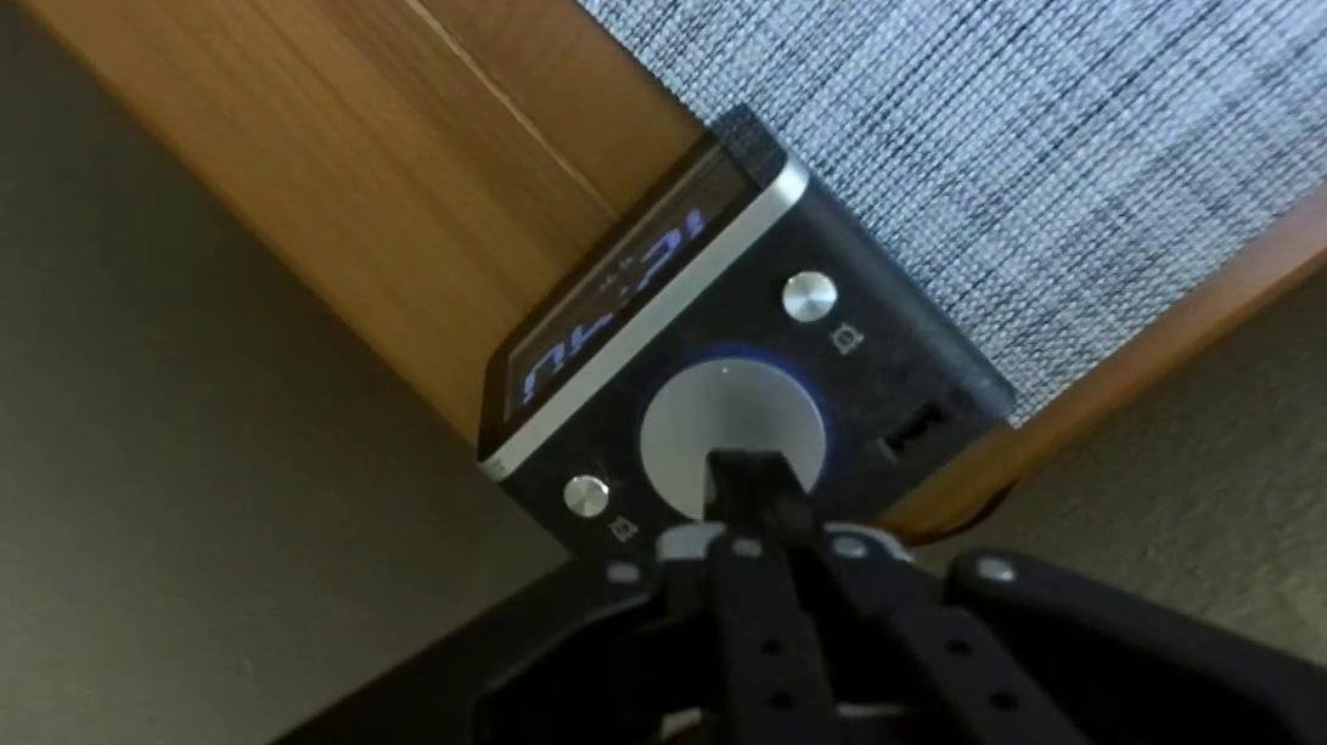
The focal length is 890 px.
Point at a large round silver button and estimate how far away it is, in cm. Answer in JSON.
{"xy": [706, 412], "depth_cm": 18.7}
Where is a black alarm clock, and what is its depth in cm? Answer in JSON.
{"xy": [862, 407], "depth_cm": 18.5}
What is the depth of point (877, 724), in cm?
9.4
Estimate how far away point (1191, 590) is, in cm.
28.0
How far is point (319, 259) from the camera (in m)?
0.26
